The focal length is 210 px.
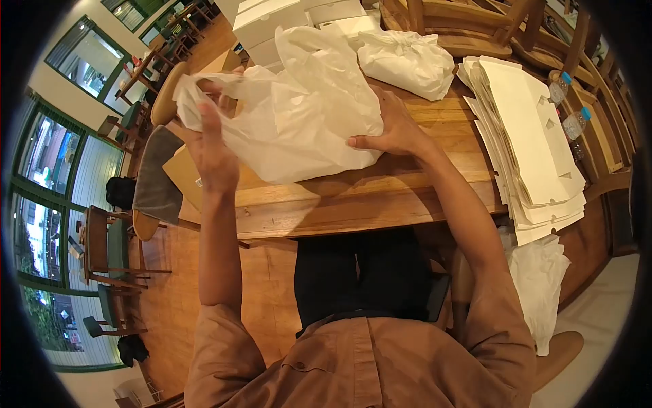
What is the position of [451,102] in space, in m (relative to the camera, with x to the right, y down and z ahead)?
(0.288, -0.229, 0.382)

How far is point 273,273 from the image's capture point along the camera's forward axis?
1.145m

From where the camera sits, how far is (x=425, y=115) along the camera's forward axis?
39.2 cm

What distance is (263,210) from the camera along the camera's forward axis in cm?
42.1

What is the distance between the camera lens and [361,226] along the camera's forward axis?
368mm

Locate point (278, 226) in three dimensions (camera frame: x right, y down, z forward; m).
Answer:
(-0.096, 0.049, 0.404)

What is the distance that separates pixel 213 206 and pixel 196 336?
210 mm

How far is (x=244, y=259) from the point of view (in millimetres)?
1216

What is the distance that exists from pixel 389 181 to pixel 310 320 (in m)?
0.457

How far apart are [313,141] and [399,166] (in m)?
0.201

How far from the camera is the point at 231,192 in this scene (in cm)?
22.8

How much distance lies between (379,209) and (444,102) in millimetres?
297

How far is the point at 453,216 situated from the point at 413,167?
125 mm

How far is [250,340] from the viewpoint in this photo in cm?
25.9

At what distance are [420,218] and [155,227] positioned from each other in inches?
33.47

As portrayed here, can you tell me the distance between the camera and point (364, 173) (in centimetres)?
39.0

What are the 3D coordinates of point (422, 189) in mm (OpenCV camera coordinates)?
(175, -23, 356)

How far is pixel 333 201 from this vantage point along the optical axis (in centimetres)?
39.1
